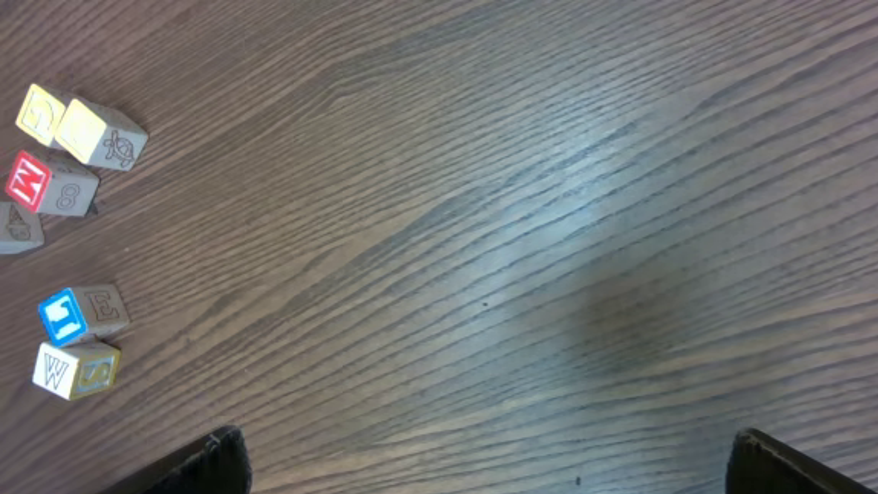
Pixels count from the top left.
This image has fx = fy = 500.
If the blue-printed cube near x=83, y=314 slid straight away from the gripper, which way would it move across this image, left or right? left
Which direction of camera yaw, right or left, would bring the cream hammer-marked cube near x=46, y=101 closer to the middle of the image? left
